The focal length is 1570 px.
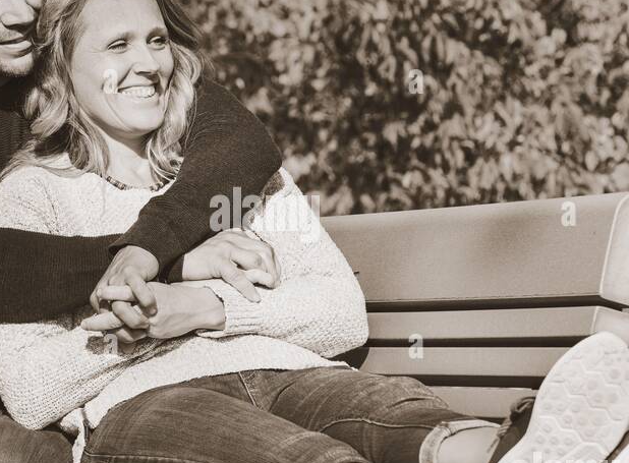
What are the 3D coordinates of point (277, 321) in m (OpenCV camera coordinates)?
(-0.07, 0.16, 2.80)

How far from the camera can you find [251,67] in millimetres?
6451

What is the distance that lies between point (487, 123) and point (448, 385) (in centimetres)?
342

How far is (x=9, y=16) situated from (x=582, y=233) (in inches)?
48.1

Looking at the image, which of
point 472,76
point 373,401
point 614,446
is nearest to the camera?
point 614,446

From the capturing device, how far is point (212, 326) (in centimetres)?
276

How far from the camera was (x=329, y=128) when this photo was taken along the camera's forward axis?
650cm

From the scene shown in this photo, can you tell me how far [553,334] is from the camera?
261 cm

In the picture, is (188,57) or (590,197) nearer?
(590,197)

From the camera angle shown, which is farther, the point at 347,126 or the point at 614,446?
the point at 347,126

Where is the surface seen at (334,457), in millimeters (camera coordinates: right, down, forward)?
(30, 336, 2328)

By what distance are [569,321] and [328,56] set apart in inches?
154

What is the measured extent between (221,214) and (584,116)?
3.84 metres

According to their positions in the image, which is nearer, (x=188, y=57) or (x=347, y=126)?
(x=188, y=57)

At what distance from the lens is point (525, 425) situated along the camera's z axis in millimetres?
2275

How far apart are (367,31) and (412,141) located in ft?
1.78

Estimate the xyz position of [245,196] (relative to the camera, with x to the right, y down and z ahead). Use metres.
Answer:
(-0.13, -0.06, 2.92)

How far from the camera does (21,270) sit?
2.65 m

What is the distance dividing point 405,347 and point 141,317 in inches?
23.6

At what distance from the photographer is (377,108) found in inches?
257

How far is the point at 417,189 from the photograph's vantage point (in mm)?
6435

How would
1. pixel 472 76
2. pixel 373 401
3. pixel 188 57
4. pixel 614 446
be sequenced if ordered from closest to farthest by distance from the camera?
pixel 614 446, pixel 373 401, pixel 188 57, pixel 472 76

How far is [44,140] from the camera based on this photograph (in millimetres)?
3022
